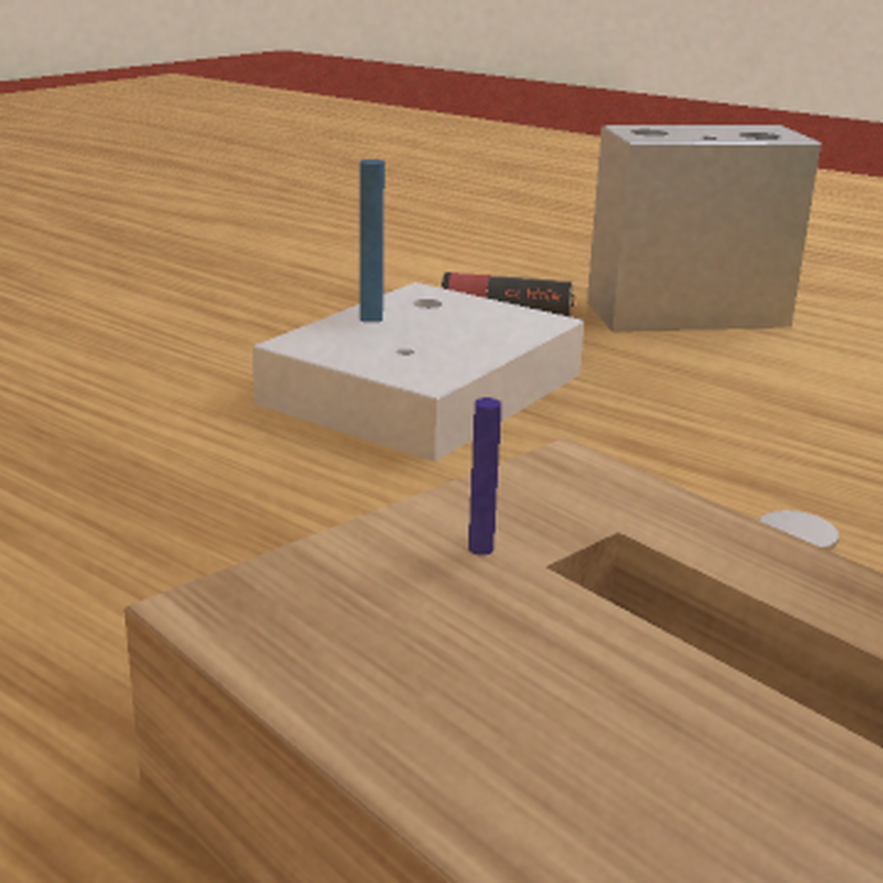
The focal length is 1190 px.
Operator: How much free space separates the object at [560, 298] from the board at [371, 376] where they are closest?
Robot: 1.0 inches
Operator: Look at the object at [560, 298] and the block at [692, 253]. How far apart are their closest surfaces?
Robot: 0.4 inches
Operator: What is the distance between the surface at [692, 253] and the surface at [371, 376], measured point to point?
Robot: 6.1 inches
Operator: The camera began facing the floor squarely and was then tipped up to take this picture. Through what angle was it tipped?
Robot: 66 degrees
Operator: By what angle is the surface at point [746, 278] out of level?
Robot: 90 degrees
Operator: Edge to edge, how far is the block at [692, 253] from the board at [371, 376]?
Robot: 1.8 inches
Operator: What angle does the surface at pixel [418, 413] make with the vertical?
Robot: 0 degrees
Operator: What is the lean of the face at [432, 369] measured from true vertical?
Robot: 90 degrees
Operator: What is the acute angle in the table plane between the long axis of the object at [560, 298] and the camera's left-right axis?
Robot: 10 degrees
